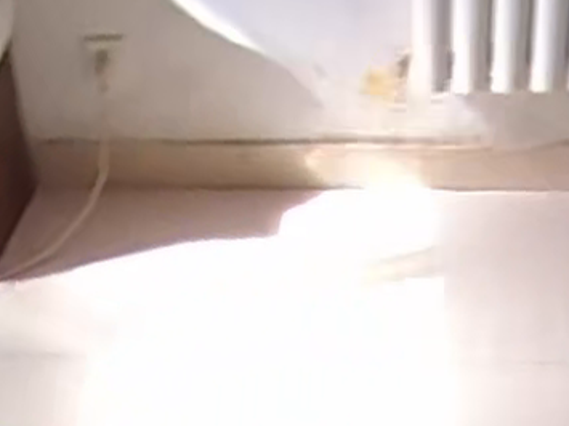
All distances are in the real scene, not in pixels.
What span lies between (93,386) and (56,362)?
65mm

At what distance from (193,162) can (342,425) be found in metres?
0.554

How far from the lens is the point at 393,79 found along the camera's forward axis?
1.752m

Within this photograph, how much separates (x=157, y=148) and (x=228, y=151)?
0.121m

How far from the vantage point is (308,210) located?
73.84 inches

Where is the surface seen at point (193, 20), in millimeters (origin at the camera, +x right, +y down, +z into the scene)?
(-145, -306, 1802)

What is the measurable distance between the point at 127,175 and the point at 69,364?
38.7 centimetres

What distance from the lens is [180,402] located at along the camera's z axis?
170.9 centimetres

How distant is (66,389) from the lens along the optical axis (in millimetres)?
1721

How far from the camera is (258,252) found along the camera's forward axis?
1.815 metres

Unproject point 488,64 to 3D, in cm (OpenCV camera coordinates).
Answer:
(30.4, -22.2, 170.5)

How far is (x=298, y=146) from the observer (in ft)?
6.332

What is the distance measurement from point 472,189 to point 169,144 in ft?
1.705

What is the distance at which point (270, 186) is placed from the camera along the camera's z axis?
2.012m

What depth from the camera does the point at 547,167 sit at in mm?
1913

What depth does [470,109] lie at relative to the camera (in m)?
1.818

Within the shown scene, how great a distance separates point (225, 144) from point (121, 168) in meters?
0.182

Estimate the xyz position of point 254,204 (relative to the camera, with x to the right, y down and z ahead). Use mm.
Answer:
(-54, -16, 2030)
